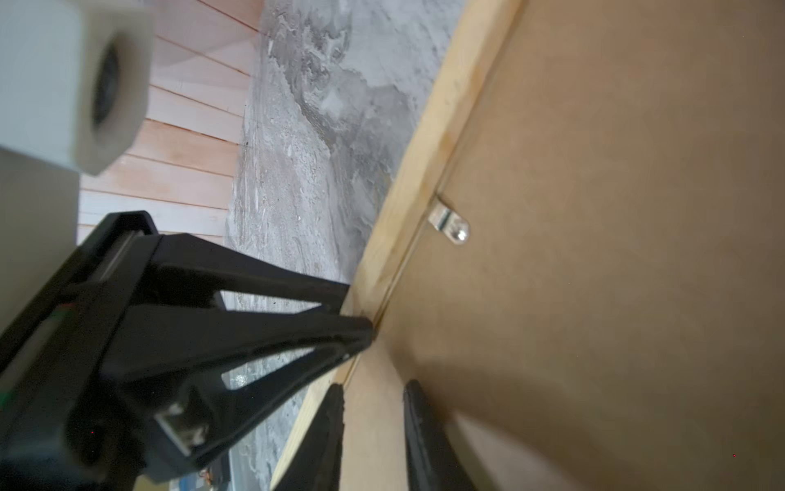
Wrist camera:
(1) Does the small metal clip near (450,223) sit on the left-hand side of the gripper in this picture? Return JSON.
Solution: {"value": false}
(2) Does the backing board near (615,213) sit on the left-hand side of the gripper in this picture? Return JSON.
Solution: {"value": false}
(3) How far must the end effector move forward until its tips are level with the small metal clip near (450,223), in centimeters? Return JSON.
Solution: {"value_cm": 2.0}
